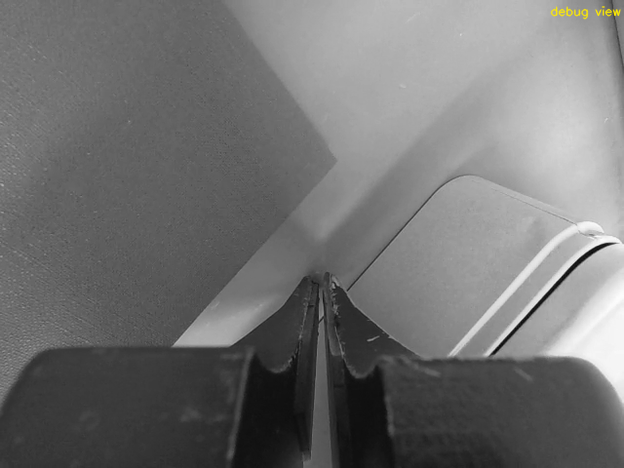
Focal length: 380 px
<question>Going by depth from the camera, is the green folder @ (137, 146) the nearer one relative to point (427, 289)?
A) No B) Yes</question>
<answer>B)</answer>
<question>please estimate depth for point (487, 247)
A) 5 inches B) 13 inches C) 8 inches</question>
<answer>A)</answer>
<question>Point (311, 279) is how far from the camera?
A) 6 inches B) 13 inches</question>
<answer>A)</answer>
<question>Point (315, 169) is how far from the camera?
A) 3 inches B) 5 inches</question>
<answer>B)</answer>
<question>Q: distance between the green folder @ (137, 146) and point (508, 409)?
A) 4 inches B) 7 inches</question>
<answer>A)</answer>
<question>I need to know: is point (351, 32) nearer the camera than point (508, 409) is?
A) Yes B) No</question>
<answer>B)</answer>
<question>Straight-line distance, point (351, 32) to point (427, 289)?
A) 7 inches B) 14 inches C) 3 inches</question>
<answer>C)</answer>
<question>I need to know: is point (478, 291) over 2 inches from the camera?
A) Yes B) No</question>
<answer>A)</answer>
